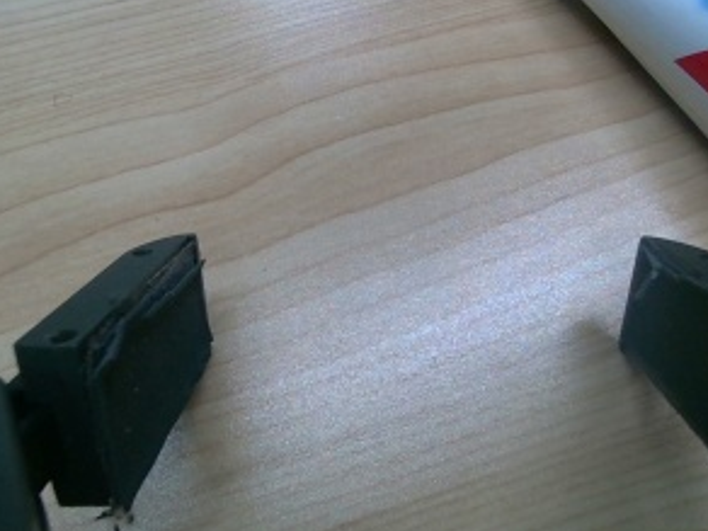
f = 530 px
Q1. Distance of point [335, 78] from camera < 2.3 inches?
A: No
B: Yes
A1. A

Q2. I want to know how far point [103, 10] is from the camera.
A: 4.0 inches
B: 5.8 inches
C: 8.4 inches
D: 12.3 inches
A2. B

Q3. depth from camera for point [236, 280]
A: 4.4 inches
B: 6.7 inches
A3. A

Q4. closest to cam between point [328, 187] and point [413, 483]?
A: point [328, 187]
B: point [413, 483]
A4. B

